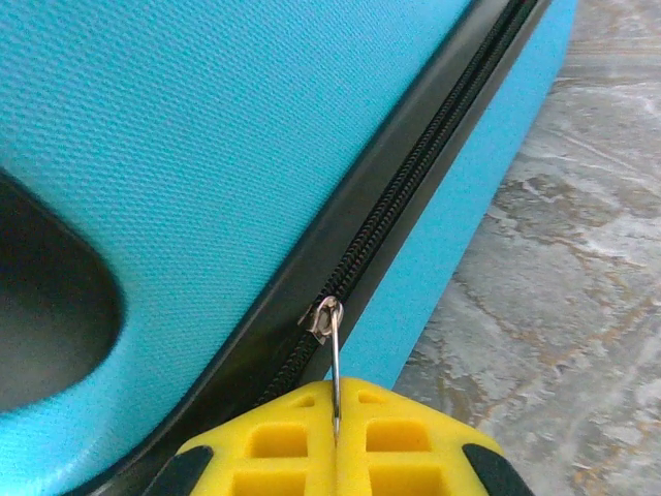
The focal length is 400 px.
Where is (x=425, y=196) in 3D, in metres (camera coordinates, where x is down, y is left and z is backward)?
(-0.014, -0.026, -0.111)

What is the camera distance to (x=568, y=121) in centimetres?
25.4

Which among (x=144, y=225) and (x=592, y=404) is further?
(x=592, y=404)

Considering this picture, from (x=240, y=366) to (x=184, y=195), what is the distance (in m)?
0.039

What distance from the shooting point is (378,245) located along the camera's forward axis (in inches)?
4.02

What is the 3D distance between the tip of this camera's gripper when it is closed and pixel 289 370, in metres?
0.013

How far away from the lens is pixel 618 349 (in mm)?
168

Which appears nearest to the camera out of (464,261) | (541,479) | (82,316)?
(82,316)

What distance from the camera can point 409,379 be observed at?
191 mm

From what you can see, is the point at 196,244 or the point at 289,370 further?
the point at 289,370

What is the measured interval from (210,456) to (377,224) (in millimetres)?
62

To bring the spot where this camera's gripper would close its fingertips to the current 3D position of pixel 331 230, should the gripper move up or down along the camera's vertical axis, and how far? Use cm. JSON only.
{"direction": "up", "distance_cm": 3.9}

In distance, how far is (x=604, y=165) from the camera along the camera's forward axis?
0.224m

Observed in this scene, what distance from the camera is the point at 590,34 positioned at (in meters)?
0.297

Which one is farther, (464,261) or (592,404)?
(464,261)

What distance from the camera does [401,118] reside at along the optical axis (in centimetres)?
9.9

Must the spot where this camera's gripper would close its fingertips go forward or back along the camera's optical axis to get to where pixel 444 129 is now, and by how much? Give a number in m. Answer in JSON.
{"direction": "forward", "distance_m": 0.019}

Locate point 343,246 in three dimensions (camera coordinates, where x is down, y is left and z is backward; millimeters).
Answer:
(0, -3, -96)

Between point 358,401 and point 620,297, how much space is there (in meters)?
0.160

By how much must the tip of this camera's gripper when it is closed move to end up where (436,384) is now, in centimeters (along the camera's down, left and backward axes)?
(2.7, -4.7, -9.1)

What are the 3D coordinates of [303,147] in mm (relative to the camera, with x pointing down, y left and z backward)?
(-21, 6, -82)

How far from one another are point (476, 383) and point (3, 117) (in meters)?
0.184

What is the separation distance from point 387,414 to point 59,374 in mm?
54

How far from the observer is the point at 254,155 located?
0.245 feet

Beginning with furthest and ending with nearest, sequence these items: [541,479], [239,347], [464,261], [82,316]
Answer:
[464,261] → [541,479] → [239,347] → [82,316]

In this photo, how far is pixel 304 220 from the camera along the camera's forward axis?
0.291 feet
